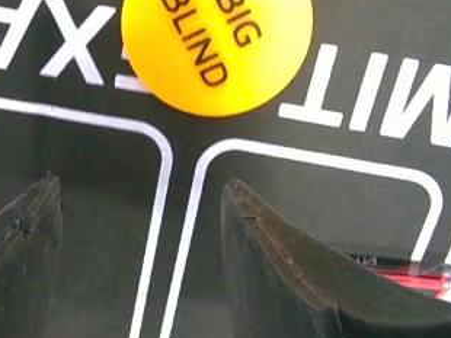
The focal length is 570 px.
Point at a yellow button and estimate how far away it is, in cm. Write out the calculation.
Location: (218, 21)
Endpoints: (121, 21), (313, 21)
Span in pixels = 313 − 121 = 192 px
Real span ≈ 4.9 cm
Distance from the camera = focal length × real span ÷ span in pixels = 570 × 4.9 ÷ 192 = 14.5 cm
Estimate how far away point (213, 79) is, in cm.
15.3
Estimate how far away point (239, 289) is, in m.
0.116
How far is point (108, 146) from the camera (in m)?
0.166
